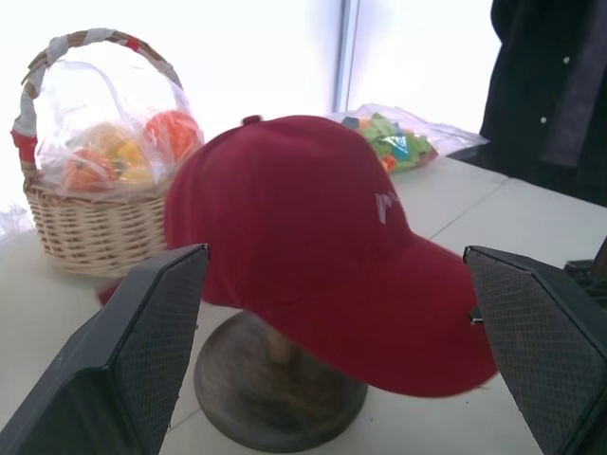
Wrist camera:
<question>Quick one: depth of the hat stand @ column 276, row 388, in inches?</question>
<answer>11.4 inches</answer>
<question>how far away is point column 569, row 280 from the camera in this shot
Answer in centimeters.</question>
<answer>7.4 centimeters</answer>
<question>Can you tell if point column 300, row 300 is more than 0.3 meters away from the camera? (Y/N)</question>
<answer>N</answer>
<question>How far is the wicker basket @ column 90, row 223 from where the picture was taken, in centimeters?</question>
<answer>37.6 centimeters</answer>
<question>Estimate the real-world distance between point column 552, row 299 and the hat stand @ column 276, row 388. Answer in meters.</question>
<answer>0.257 meters</answer>
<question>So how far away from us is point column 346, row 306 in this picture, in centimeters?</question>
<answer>19.4 centimeters</answer>
